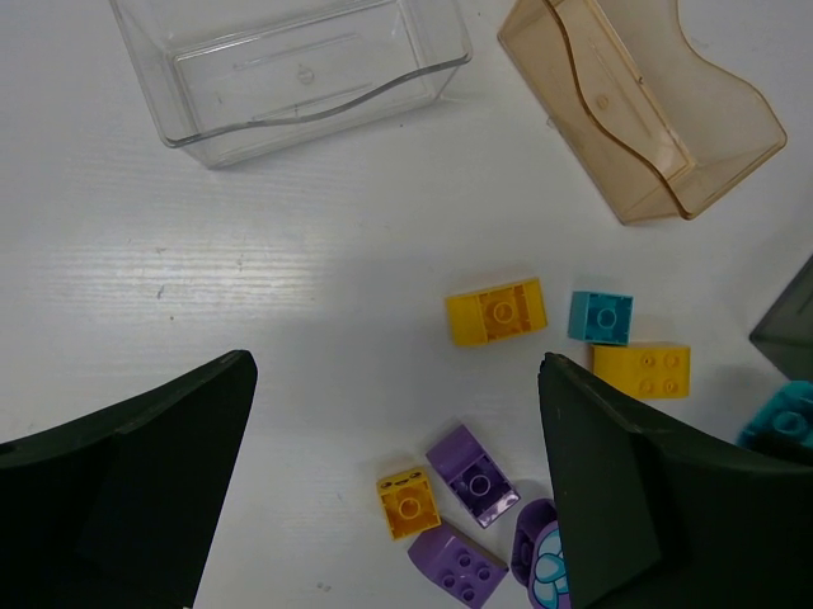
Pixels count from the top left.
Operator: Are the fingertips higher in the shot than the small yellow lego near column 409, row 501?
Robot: Yes.
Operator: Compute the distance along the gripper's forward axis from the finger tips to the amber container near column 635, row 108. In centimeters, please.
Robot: 23.6 cm.
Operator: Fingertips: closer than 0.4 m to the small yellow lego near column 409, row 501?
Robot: Yes.
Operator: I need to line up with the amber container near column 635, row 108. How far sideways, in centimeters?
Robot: 15.9 cm to the right.
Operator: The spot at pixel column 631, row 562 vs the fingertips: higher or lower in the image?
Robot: Lower.
